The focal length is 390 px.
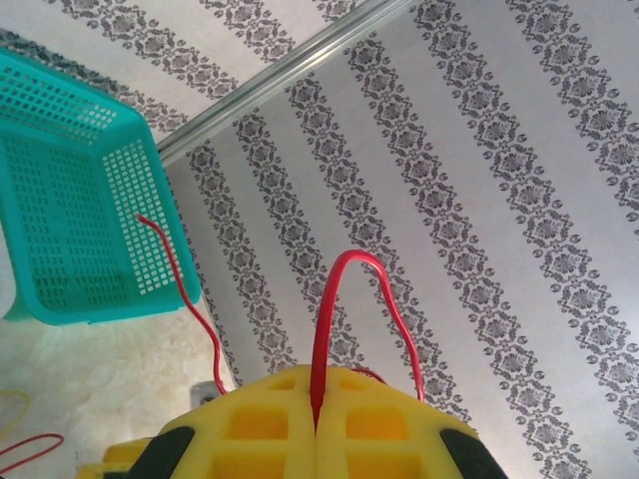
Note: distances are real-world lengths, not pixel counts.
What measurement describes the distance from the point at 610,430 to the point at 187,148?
923 millimetres

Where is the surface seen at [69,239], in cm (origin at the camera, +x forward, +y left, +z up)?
(56.0, 35.0, 0.5)

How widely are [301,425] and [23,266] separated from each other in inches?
16.80

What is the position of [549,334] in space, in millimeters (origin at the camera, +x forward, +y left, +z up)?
(616, -375, -146)

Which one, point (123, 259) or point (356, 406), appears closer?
point (356, 406)

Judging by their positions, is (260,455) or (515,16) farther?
(515,16)

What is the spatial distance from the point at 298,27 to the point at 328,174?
26.5 cm

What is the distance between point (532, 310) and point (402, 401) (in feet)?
2.137

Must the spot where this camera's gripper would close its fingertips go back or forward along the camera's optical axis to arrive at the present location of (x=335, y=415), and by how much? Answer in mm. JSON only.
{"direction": "back", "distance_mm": 26}

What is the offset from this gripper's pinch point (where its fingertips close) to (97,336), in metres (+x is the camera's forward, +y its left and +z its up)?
(0.445, 0.299, -0.096)

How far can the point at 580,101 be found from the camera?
0.599m

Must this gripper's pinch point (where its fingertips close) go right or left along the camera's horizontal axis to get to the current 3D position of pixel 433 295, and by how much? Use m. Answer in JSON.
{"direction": "right", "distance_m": 0.210}

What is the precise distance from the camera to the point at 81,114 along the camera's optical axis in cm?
60.5

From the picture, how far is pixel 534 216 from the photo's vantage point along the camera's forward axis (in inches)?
24.56

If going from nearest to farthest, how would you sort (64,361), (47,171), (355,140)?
1. (64,361)
2. (47,171)
3. (355,140)

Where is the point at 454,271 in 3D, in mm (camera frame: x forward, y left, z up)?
(670, -242, -50)

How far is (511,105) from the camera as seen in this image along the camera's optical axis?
0.636m

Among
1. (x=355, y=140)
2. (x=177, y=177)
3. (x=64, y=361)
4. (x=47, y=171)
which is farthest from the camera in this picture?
(x=177, y=177)

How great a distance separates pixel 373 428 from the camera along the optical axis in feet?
0.239

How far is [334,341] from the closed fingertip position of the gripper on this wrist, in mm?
673

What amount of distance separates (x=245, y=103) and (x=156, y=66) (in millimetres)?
192

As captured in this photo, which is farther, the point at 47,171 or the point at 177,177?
the point at 177,177

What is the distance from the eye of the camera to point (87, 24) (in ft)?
1.744

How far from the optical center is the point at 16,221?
397mm

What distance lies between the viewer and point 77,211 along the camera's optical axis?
59.2 cm

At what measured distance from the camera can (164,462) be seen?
0.055 meters

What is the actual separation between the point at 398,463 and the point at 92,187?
2.294ft
